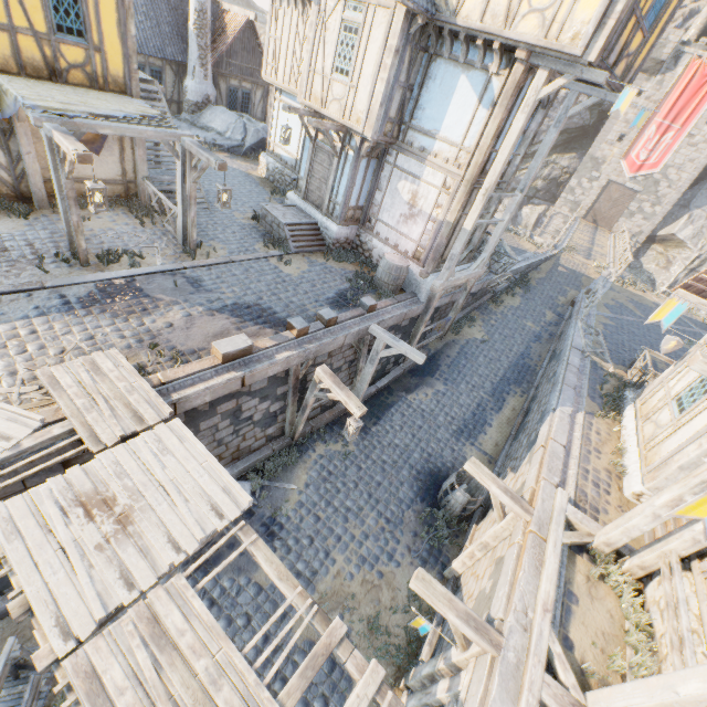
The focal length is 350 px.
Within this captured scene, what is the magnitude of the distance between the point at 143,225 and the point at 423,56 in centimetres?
963

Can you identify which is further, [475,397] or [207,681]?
[475,397]

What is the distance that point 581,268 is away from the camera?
889 inches

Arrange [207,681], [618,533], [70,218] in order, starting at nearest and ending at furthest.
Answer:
[207,681] < [618,533] < [70,218]

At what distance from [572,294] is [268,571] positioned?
2163 cm

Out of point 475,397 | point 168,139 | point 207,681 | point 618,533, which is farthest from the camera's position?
point 475,397

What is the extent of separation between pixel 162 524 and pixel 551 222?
4474 centimetres

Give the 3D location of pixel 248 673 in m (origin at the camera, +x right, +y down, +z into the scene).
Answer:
(-1.14, 3.47, 3.83)

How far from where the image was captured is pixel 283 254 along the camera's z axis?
39.6 ft

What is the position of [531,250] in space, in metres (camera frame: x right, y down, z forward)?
(11.10, -6.43, 22.00)

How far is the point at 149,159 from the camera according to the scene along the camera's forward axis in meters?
12.2

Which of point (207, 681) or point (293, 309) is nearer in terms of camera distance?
point (207, 681)

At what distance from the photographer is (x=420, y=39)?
31.6 feet

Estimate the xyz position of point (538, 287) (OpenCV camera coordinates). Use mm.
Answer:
(10501, -3730, 20062)

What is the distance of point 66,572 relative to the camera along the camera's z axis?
4.07 m

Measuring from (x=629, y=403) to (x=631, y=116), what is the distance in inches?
1411

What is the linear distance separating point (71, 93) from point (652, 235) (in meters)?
45.2

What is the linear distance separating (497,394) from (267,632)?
1089 cm

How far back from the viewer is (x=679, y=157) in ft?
103

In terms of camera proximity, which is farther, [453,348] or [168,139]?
[453,348]

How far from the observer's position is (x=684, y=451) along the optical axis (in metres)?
7.26

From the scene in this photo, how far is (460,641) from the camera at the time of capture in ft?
17.3

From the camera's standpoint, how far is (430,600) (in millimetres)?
5148
